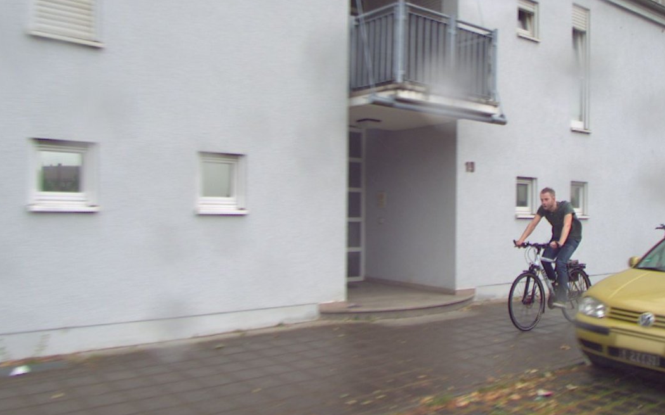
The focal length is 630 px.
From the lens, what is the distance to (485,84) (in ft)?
31.9

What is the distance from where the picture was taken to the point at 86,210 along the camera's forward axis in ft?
20.7

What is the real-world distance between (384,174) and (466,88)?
9.59 feet

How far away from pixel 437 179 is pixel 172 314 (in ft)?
15.7

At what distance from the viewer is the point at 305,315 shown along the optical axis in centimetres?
781

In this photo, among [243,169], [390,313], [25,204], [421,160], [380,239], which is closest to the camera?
[25,204]

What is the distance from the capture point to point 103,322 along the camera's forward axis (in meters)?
6.39

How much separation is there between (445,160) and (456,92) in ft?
5.58

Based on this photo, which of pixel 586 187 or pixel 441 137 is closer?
pixel 441 137

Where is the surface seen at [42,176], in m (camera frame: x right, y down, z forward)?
(-2.75, -0.28, 6.20)

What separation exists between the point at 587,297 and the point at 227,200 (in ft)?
13.2

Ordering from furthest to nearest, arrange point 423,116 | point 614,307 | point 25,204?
point 423,116
point 25,204
point 614,307

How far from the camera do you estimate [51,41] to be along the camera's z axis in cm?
612

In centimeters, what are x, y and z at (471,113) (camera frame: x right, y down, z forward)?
(191, -124, 851)

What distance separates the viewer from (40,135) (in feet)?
20.0

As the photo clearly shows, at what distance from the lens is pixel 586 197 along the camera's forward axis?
11627 millimetres

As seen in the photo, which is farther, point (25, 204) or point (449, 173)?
point (449, 173)

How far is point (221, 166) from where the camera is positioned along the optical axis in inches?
285

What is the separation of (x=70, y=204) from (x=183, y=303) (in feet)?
4.94

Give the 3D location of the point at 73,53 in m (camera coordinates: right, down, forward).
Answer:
(-2.47, -1.42, 6.24)

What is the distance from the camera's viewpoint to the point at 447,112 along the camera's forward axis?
27.2 feet

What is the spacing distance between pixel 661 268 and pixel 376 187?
19.2 ft

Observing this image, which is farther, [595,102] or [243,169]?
[595,102]
